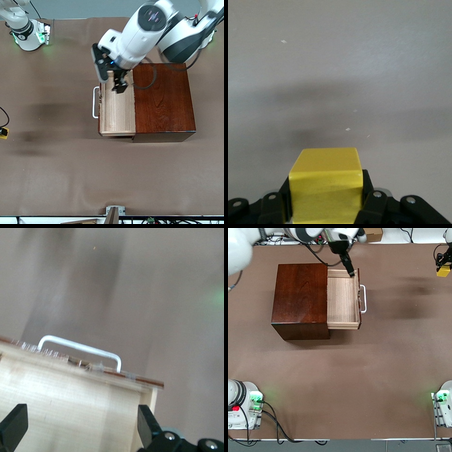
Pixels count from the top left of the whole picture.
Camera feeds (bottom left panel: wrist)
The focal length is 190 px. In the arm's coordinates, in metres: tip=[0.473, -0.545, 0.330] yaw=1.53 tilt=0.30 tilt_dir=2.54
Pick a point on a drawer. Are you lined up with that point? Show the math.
Drawer: pixel (59, 395)
Where the gripper would land: (72, 392)
Offset right in the picture ≈ -0.026 m
Offset up in the picture ≈ -0.004 m
Picture right, in the arm's axes = (cos(yaw), sin(yaw)) = (cos(1.53), sin(1.53)) = (0.041, 0.999)
Picture up, in the arm's axes = (-sin(yaw), cos(yaw)) = (-0.999, 0.041)
Move = offset right × picture right + offset up × picture up = -0.026 × (0.041, 0.999) + (-0.004) × (-0.999, 0.041) = (0.003, -0.026) m
Target = tip + move = (0.473, -0.545) + (0.003, -0.026) = (0.476, -0.571) m
Length of the move = √(0.003² + (-0.026)²) = 0.026 m
Lined up (within 0.02 m)? 0.026 ≥ 0.02, so no
